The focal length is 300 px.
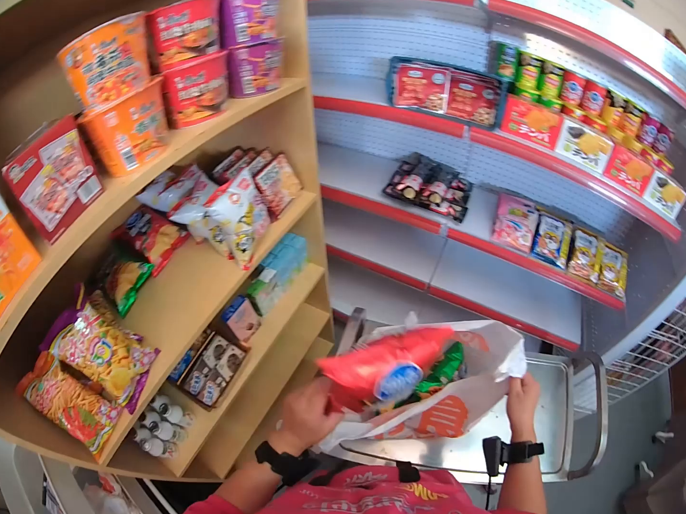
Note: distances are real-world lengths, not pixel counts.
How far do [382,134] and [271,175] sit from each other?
0.592 m

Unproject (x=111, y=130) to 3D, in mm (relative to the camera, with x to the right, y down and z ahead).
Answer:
(-287, -158, 255)

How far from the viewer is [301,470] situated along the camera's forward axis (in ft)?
1.198

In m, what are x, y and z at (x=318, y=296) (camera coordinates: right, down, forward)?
(-0.093, 0.147, 1.089)

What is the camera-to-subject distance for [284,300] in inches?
36.46

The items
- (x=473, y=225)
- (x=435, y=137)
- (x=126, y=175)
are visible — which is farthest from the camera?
(x=435, y=137)

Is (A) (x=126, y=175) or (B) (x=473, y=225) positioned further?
(B) (x=473, y=225)

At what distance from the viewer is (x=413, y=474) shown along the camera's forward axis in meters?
0.360

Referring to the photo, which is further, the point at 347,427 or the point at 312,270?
the point at 312,270

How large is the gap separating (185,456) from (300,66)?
0.978 metres

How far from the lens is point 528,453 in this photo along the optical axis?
0.307 metres

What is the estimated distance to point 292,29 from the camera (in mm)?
452

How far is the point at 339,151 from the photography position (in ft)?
4.174

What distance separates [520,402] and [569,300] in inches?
34.42

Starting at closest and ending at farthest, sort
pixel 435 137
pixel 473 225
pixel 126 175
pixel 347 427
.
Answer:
pixel 126 175 → pixel 347 427 → pixel 473 225 → pixel 435 137

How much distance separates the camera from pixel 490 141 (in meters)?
0.610

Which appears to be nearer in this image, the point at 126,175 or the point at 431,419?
the point at 126,175

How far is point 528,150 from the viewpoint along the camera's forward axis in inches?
23.28

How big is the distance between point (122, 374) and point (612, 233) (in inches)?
59.40

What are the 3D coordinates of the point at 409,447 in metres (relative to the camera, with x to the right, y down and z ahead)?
(0.243, 0.704, 0.898)

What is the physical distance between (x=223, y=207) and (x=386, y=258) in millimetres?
825

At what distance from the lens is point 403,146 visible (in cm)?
106.9

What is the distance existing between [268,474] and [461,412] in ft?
1.325
